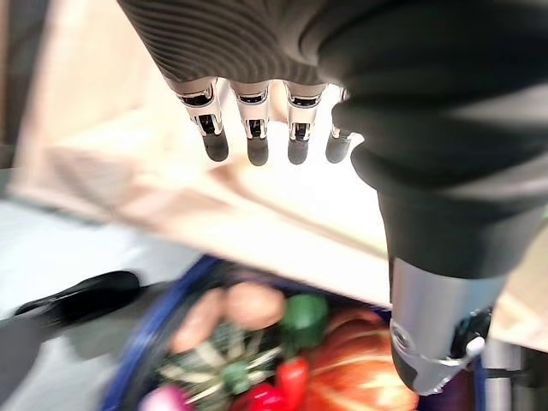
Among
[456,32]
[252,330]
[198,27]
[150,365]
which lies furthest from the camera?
[252,330]

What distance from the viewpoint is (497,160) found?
0.043 m

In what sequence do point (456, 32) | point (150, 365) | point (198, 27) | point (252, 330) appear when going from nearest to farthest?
point (456, 32) < point (198, 27) < point (150, 365) < point (252, 330)

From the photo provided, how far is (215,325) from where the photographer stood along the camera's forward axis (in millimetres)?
394

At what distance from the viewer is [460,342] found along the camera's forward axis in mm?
62

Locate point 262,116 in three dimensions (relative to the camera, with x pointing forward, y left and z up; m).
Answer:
(0.149, 0.009, 0.059)

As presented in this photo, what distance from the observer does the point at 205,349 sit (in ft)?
1.295

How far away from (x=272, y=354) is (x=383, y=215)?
0.415 meters

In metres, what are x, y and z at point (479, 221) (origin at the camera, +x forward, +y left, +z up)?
(0.046, -0.034, 0.000)

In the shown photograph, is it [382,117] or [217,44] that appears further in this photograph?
[217,44]

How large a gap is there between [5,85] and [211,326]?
328 millimetres

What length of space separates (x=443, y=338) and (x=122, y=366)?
0.829 ft

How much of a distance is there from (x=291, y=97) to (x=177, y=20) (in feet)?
0.248

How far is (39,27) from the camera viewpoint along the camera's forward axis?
0.491 feet

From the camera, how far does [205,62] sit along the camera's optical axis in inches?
3.36

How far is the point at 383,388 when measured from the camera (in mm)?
360

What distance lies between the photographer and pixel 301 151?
0.552 feet

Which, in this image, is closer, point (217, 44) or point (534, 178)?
point (534, 178)

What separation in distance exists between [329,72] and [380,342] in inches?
16.37

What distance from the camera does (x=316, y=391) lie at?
1.279ft

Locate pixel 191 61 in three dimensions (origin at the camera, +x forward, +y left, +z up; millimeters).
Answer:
(85, 28, 51)

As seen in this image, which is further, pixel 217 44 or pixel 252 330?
pixel 252 330

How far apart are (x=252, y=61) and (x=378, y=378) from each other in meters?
0.409
